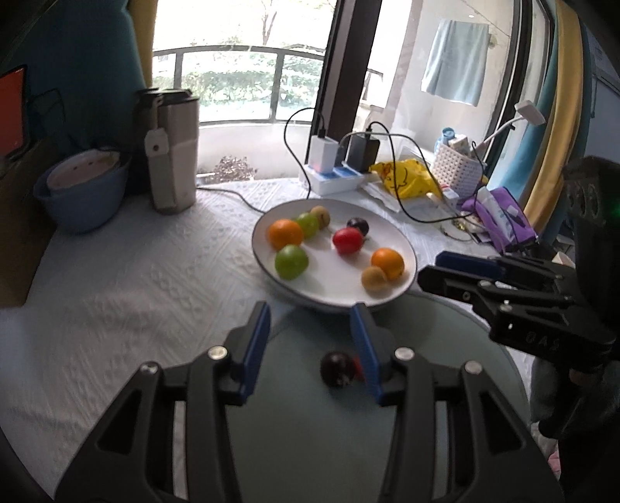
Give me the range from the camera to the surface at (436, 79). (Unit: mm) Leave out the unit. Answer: 1146
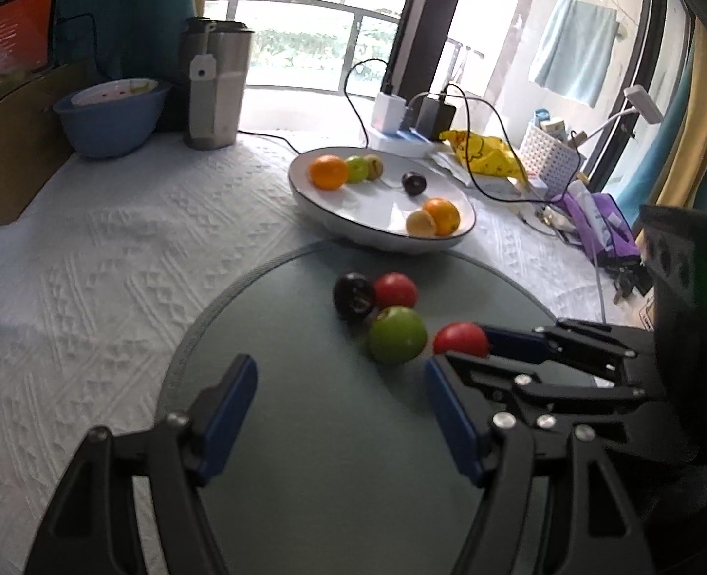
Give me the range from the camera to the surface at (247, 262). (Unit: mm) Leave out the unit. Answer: 196
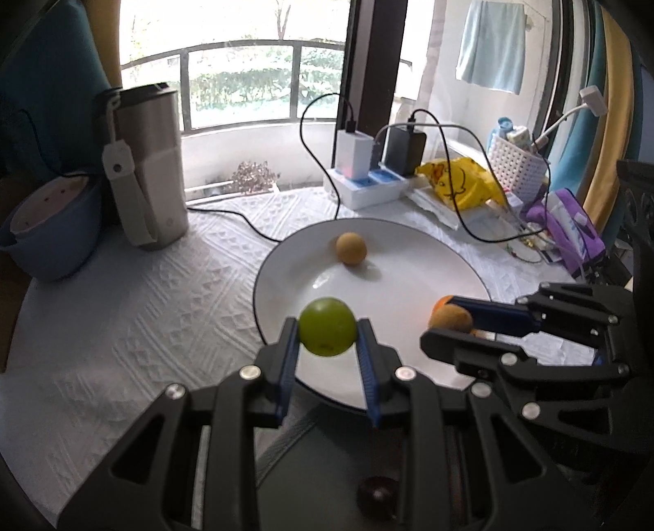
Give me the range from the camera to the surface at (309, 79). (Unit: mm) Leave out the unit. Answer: 1440
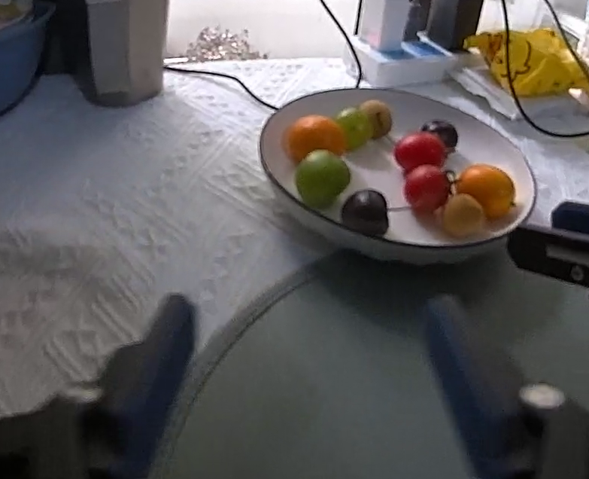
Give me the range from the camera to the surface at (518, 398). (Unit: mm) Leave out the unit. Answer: 76
